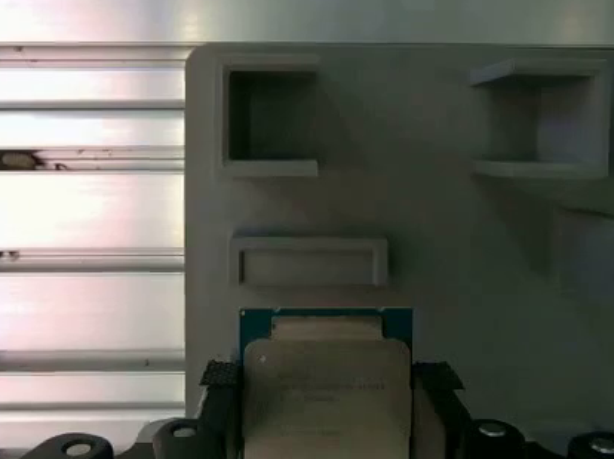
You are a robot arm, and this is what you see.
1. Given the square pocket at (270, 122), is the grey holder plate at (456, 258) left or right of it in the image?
Right.
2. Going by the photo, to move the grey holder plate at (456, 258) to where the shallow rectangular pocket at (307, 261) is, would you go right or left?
Left.
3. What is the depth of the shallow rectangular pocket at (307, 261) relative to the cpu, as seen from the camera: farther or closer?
Farther.
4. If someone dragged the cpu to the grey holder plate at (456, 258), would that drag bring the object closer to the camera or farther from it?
Farther.
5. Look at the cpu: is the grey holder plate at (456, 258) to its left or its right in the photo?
Right.
